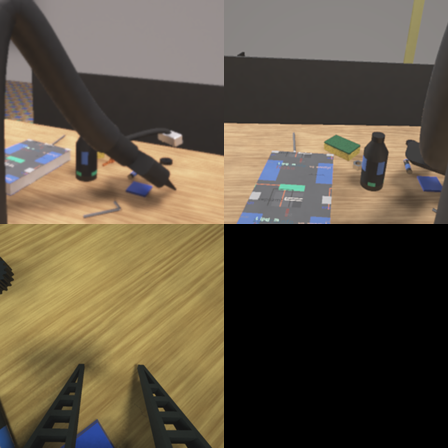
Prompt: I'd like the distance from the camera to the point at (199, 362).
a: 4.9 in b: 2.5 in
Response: a: 4.9 in

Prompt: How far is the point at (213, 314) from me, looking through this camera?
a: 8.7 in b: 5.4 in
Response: b: 5.4 in

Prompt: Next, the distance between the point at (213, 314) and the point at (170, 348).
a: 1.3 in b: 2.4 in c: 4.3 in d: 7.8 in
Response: b: 2.4 in

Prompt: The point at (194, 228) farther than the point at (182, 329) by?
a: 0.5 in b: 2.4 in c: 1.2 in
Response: c: 1.2 in

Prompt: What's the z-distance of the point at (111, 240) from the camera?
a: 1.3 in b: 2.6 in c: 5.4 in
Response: c: 5.4 in

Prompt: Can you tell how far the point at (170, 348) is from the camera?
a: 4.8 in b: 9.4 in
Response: a: 4.8 in

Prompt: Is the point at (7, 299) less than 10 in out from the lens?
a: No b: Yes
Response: b: Yes

